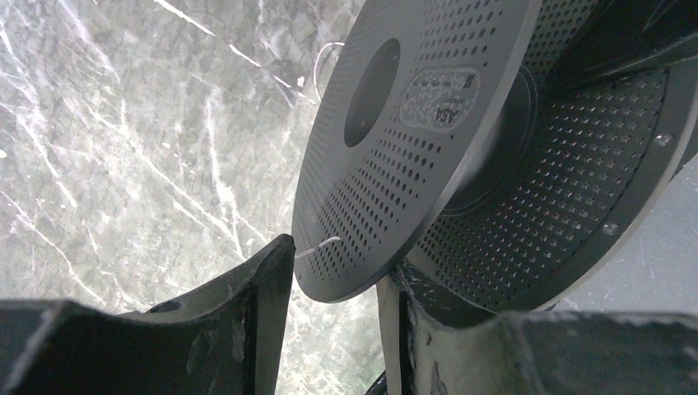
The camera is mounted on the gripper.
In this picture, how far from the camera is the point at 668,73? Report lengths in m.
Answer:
The point at 668,73 sits about 0.111m away.
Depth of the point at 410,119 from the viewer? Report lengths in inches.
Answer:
Around 4.8in.
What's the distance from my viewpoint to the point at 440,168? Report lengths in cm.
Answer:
Roughly 9.6cm.
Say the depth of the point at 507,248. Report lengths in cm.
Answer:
Approximately 14.7cm.
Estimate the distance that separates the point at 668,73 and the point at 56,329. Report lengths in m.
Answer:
0.159m or so.
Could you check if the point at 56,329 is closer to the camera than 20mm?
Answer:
No.
